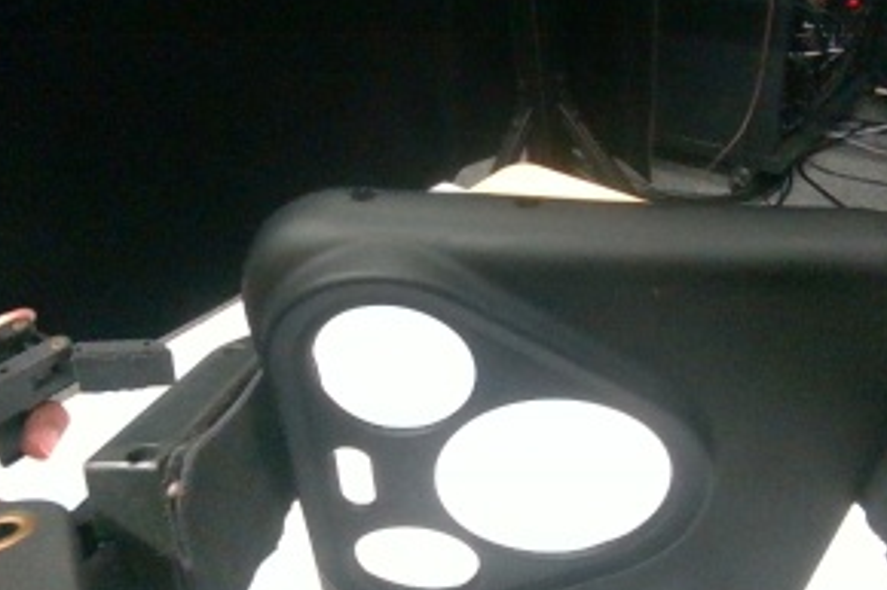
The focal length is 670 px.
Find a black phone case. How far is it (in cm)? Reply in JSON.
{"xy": [588, 469], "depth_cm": 8.0}
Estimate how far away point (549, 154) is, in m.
1.59
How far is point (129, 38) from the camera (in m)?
0.94
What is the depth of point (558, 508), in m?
0.08
